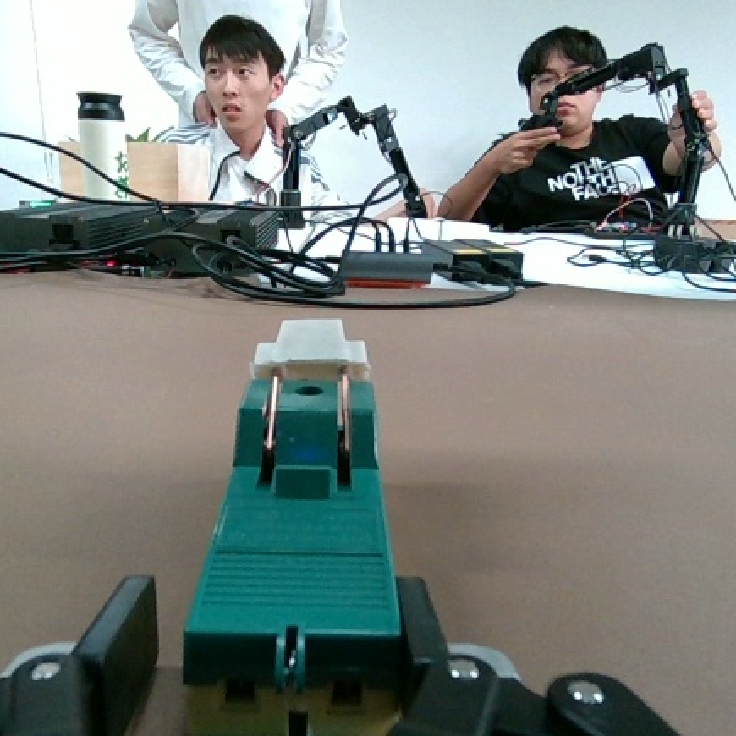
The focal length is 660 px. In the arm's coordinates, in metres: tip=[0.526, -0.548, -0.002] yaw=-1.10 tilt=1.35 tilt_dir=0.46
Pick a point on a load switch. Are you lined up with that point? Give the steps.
Load switch: at (296, 530)
Going straight down, the gripper lands at: (285, 631)
Gap right in the picture ≈ 0.003 m
Gap up in the picture ≈ 0.005 m
Picture right, in the arm's axes = (cos(yaw), sin(yaw)) = (cos(-1.10), sin(-1.10)) = (0.454, -0.891)
Picture up, in the arm's axes = (-sin(yaw), cos(yaw)) = (0.891, 0.454)
Move = gap right × picture right + gap up × picture up = 0.003 × (0.454, -0.891) + 0.005 × (0.891, 0.454) = (0.006, 0.000) m
Goal = tip + move = (0.526, -0.548) + (0.006, 0.000) = (0.532, -0.548) m
Distance to move = √(0.006² + 0.000²) = 0.006 m
Lined up (within 0.02 m)? 0.006 < 0.02, so yes
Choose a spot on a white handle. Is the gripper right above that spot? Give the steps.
White handle: at (308, 352)
Going straight down, the gripper lands at: (285, 631)
Gap right in the picture ≈ 0.004 m
Gap up in the picture ≈ 0.074 m
Picture right, in the arm's axes = (cos(yaw), sin(yaw)) = (cos(-1.10), sin(-1.10)) = (0.454, -0.891)
Picture up, in the arm's axes = (-sin(yaw), cos(yaw)) = (0.891, 0.454)
Move = gap right × picture right + gap up × picture up = 0.004 × (0.454, -0.891) + 0.074 × (0.891, 0.454) = (0.068, 0.030) m
Goal = tip + move = (0.526, -0.548) + (0.068, 0.030) = (0.594, -0.518) m
Distance to move = √(0.068² + 0.030²) = 0.074 m
Lined up (within 0.02 m)? 0.074 ≥ 0.02, so no
